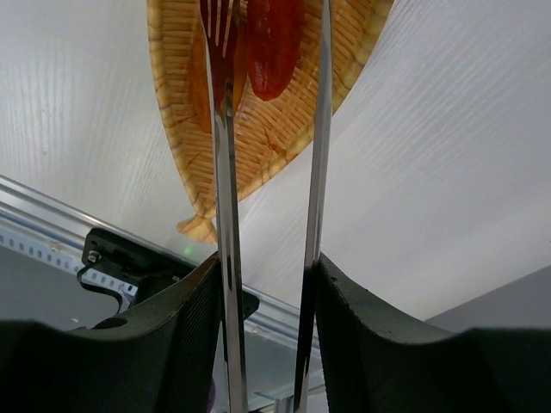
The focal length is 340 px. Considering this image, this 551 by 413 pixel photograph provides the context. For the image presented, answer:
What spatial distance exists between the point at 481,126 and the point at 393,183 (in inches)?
2.58

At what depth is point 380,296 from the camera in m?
0.348

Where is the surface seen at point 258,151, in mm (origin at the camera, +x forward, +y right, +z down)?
(210, -10, -36)

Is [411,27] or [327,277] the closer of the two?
[327,277]

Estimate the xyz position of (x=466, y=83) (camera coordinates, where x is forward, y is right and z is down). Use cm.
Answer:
(18.9, 10.8, -7.2)

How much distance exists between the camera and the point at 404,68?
7.45 inches

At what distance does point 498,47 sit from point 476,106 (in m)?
0.033

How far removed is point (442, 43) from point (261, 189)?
15.5 centimetres

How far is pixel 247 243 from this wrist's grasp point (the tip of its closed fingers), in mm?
176

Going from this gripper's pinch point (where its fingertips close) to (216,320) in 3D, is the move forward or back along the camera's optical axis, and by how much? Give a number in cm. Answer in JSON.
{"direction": "back", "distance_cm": 3.4}

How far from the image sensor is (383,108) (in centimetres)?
20.7

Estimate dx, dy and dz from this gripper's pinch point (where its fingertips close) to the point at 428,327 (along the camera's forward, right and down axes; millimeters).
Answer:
(-80, 35, 4)

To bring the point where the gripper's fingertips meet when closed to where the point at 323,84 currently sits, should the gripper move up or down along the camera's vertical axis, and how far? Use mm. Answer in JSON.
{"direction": "up", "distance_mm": 86}

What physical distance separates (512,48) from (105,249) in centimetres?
38.2

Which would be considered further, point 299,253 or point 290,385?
point 290,385

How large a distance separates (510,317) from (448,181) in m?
0.195

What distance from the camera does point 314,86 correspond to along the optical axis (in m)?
0.184

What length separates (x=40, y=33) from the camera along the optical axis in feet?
0.683

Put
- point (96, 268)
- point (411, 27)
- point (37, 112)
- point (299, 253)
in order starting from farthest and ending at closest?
point (96, 268)
point (299, 253)
point (37, 112)
point (411, 27)

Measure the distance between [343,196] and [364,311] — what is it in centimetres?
18.7

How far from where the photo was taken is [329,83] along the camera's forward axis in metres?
0.176

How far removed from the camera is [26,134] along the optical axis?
0.882 ft

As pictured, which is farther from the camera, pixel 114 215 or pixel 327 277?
pixel 114 215

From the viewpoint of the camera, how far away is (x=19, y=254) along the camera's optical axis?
0.399 metres

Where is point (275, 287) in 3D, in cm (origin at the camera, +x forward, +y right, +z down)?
(36.9, 0.0, 8.6)

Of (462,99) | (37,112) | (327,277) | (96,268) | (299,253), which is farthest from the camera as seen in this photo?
(96,268)

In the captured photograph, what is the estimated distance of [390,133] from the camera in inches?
8.60
